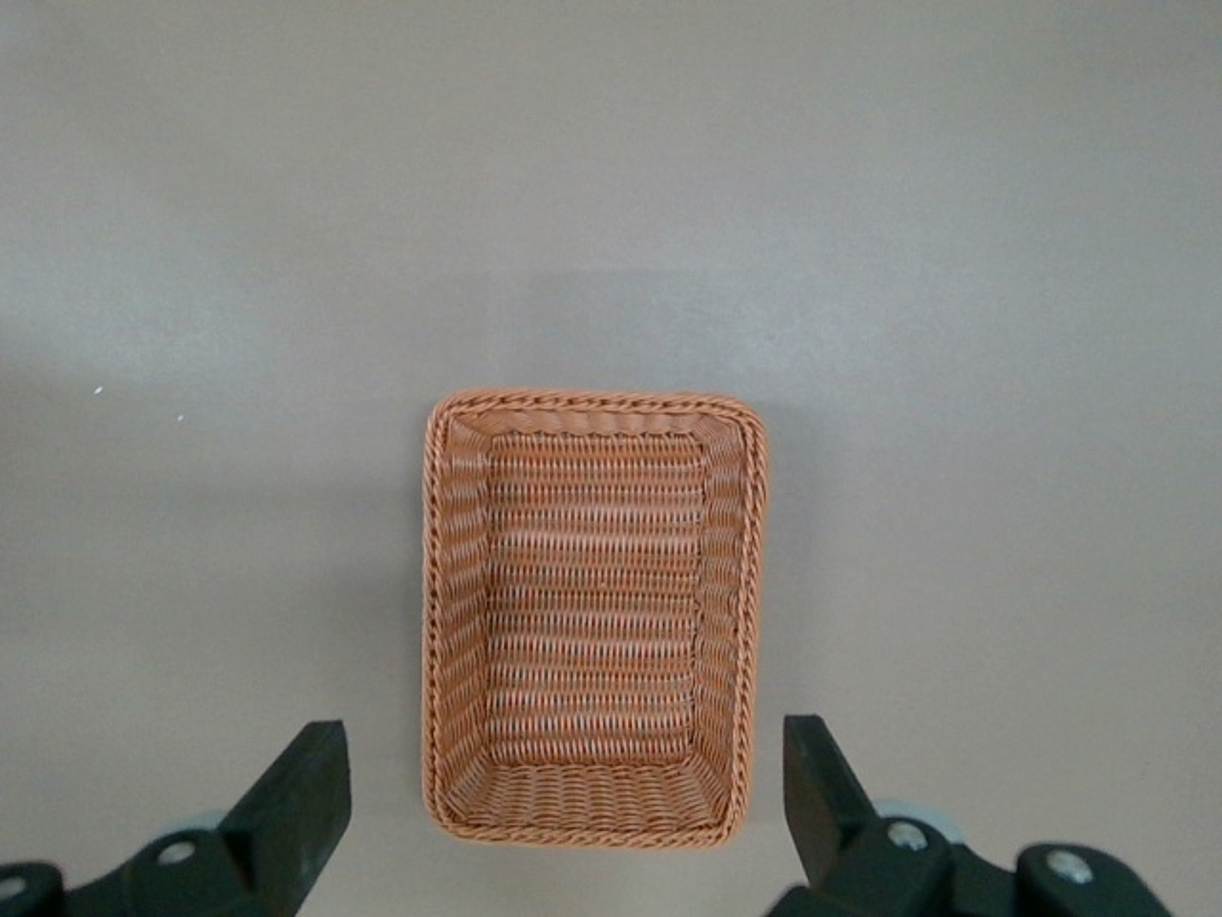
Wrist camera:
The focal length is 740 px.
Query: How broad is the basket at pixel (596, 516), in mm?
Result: about 240 mm
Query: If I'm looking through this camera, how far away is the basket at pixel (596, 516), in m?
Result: about 0.584 m
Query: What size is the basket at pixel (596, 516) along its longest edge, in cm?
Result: about 33.6 cm
